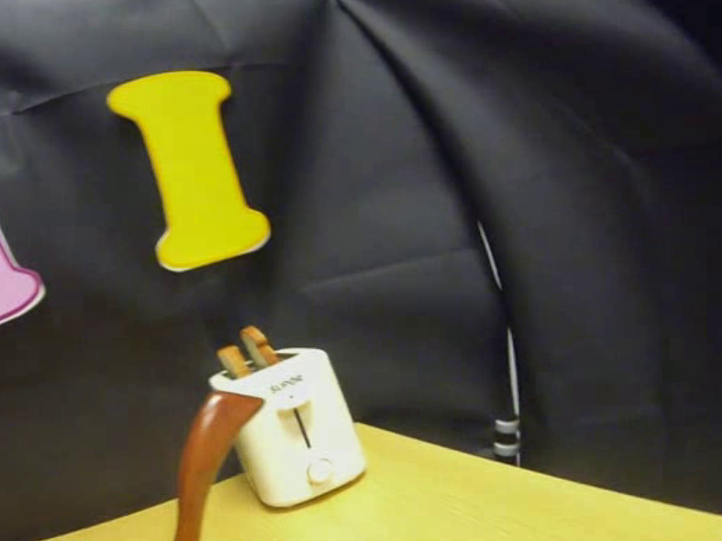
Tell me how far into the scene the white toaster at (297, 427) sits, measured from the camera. 16.4 in
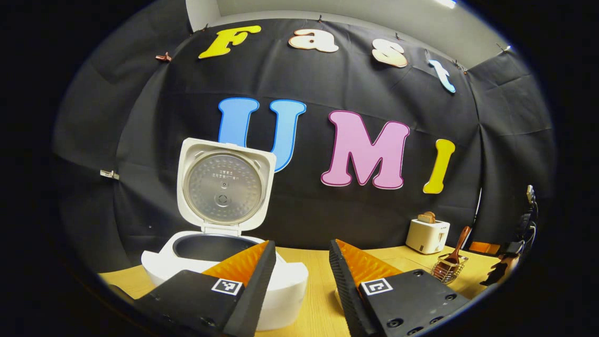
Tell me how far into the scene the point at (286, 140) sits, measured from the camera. 22.6 in
